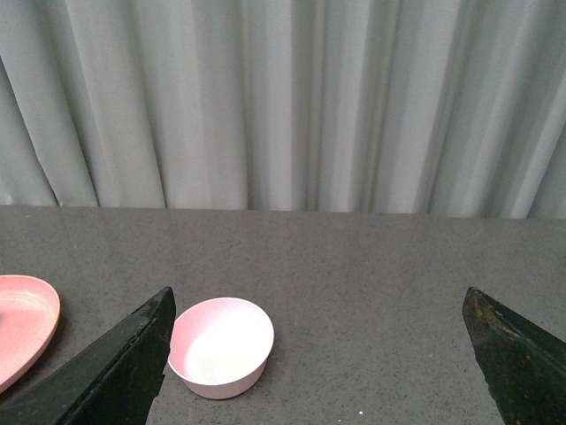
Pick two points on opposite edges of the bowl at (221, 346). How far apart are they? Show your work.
Physical size ≈ 11.7 cm
Opposite edges: (203, 396), (236, 298)
Size in pixels = sqrt((236 - 203)^2 + (396 - 298)^2) = 103 px
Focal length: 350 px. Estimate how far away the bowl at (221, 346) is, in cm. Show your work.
Depth = focal length * physical size / size in pixels = 350 * 11.7 / 103 = 39.8 cm
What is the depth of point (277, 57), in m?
0.591
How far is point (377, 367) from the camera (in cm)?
41.2
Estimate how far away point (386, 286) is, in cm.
53.4
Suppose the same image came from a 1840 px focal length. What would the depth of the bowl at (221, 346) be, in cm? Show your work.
Depth = focal length * physical size / size in pixels = 1840 * 11.7 / 103 = 209.0 cm
